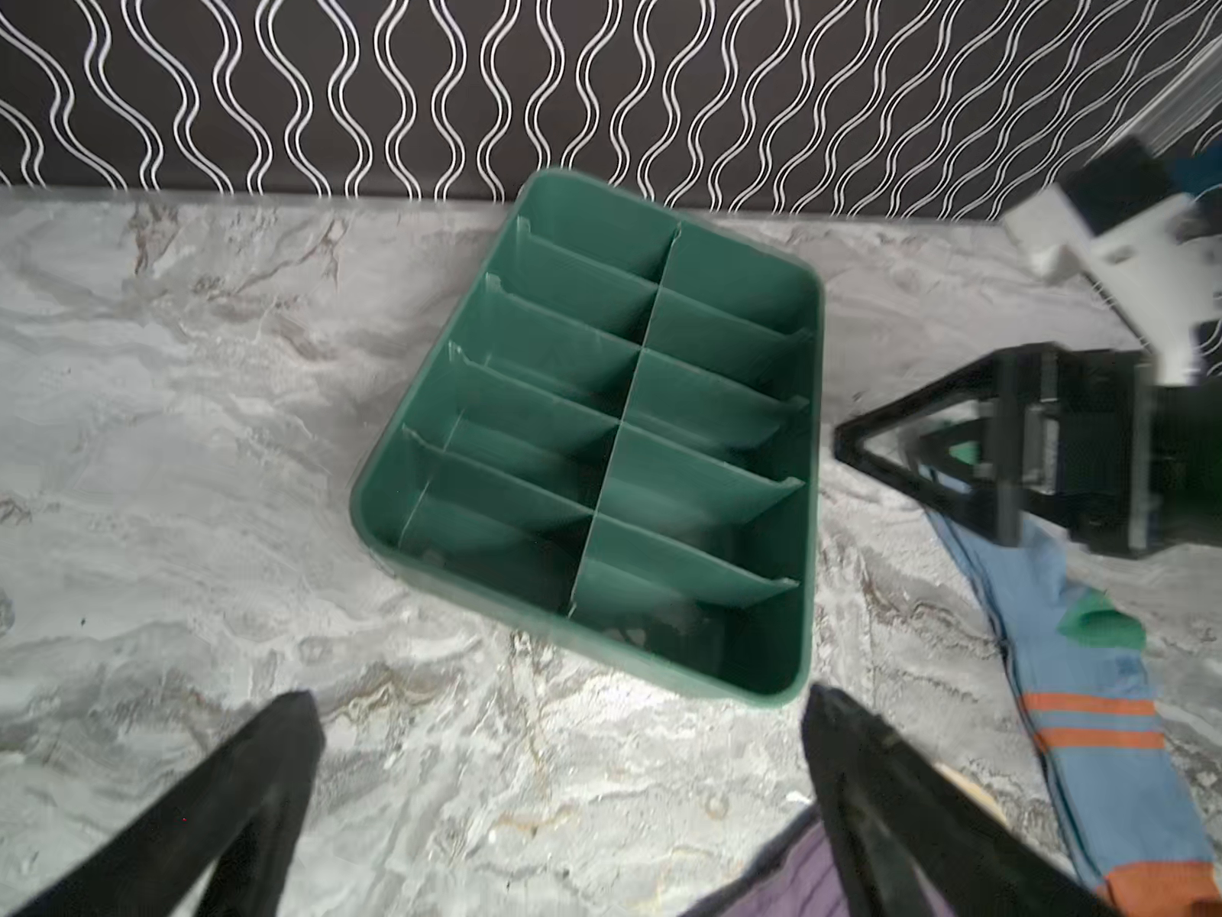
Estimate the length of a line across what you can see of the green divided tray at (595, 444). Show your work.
Real size ≈ 22.8 cm
Edges: (431, 352), (815, 507)
Size in the image = √((815 - 431)² + (507 - 352)²) = 414 px
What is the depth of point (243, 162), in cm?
44.8
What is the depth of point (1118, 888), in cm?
30.0
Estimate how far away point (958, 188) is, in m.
0.628
